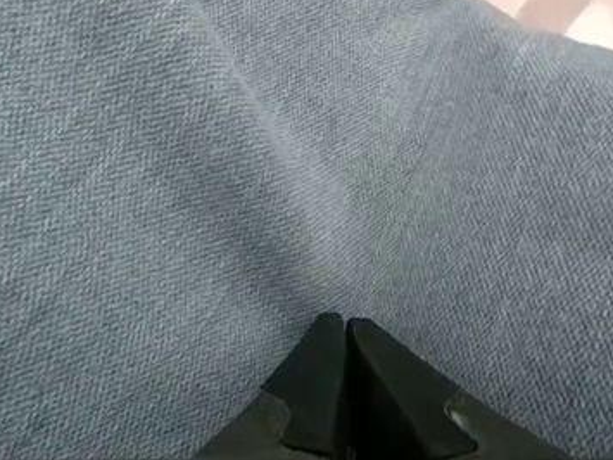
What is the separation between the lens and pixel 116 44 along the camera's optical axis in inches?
4.43

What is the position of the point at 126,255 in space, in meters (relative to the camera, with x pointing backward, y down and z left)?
(-0.110, 0.005, 0.036)

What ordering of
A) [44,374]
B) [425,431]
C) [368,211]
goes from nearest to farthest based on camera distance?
1. [425,431]
2. [44,374]
3. [368,211]

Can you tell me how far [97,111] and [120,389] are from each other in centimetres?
5.5

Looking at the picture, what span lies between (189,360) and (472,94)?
9.3 cm

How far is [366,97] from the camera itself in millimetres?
144

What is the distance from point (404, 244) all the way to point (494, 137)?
0.033m

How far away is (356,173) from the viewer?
140 mm

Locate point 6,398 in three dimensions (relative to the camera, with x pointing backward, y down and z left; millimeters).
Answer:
(-98, 30, 54)

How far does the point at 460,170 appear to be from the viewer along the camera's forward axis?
0.445 feet

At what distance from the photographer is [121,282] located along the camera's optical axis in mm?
109

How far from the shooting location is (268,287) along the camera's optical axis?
0.122 m

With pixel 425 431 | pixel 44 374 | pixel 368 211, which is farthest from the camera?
pixel 368 211

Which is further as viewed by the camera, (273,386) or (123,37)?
(123,37)

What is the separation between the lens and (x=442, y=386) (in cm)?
7.6

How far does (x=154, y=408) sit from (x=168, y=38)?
0.074 metres

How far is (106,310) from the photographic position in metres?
0.106

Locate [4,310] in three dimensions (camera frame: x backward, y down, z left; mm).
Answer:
(-100, 15, 55)

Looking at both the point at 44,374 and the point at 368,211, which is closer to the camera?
the point at 44,374

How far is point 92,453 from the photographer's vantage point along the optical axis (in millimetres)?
100

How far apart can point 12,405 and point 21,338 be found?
12mm

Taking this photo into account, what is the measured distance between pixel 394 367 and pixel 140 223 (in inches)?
2.35
